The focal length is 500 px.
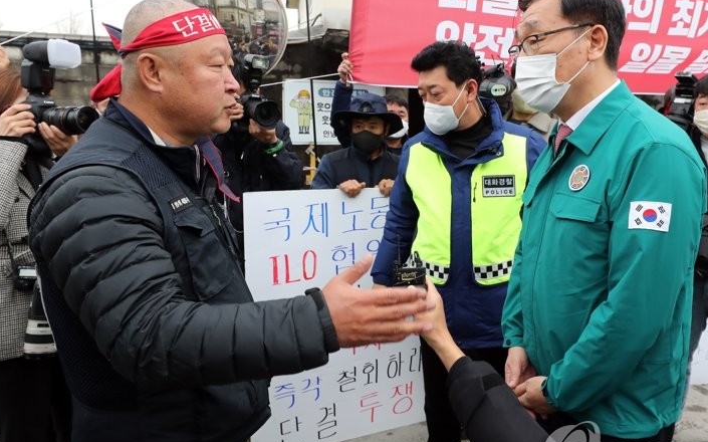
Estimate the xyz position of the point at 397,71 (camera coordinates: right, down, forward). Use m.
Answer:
(0.32, -1.09, 3.59)

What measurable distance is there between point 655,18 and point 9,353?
496 centimetres

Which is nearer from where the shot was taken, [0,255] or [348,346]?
[348,346]

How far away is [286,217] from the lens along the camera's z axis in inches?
113

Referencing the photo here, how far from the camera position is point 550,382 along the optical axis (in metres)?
1.38

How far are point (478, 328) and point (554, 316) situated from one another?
2.90 ft

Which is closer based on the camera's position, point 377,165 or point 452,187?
point 452,187

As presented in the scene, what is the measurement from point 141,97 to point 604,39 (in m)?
1.29

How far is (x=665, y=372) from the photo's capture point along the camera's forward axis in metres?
1.32

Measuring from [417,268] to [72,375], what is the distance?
85 cm

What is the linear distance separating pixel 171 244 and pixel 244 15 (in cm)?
214

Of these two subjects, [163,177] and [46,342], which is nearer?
[163,177]

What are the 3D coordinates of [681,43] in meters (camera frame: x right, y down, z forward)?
(2.95, -1.59, 4.19)

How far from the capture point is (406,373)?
3158 millimetres

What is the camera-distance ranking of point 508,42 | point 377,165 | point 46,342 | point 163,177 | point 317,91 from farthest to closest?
point 317,91 → point 508,42 → point 377,165 → point 46,342 → point 163,177

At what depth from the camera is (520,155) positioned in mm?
2267

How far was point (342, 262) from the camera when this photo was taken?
306 centimetres

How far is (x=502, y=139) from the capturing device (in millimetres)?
2262

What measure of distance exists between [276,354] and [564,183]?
3.15ft

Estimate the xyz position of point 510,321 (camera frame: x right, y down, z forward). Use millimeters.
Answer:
(559, 356, 1753)

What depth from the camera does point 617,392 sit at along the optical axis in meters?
1.36

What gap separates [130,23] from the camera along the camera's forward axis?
4.32 ft

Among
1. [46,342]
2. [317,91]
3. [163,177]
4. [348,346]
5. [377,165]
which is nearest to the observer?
[348,346]
